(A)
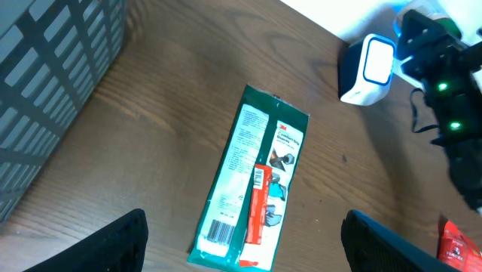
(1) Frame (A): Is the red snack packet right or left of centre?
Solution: Right.
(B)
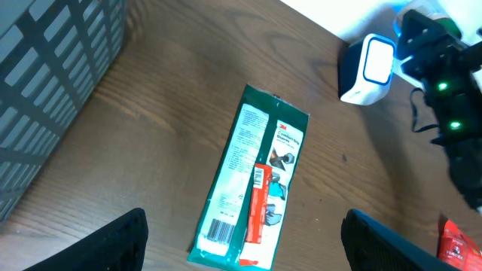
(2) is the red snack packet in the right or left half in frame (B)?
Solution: Right.
